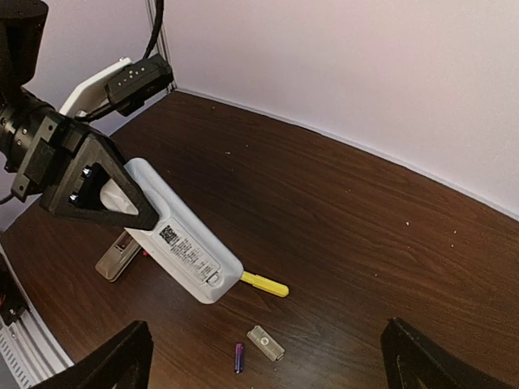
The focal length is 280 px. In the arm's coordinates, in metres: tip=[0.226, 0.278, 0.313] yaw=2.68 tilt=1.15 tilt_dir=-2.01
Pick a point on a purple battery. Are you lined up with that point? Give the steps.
Purple battery: pixel (238, 358)
Spot straight below the gripper: (278, 380)
Gap right in the image ≈ -0.054 m
Gap up in the image ≈ 0.032 m
Image right, in the arm's axes = (cos(yaw), sin(yaw)) = (cos(2.68), sin(2.68)) = (-0.895, 0.445)
Image up, in the arm's axes = (-sin(yaw), cos(yaw)) = (-0.445, -0.895)
Move = gap right × image right + gap up × image up = -0.054 × (-0.895, 0.445) + 0.032 × (-0.445, -0.895) = (0.034, -0.053) m
Goal = tip + move = (0.226, 0.278) + (0.034, -0.053) = (0.260, 0.225) m
Distance to move = √(0.034² + (-0.053)²) = 0.063 m
Lined up (within 0.02 m)? 0.063 ≥ 0.02, so no
